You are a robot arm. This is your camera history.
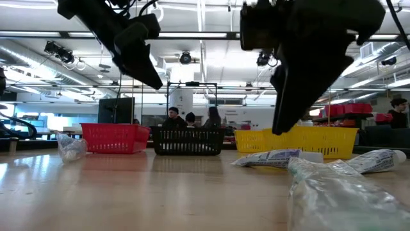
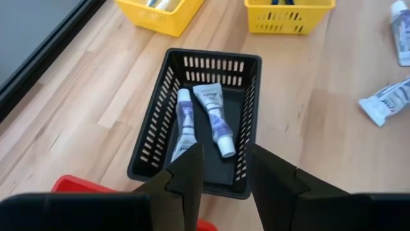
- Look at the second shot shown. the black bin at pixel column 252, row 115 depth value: 209 millimetres
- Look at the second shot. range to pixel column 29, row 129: 275 millimetres
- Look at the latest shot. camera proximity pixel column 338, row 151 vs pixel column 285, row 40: pixel column 338, row 151
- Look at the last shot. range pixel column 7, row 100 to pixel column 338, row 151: 434 millimetres
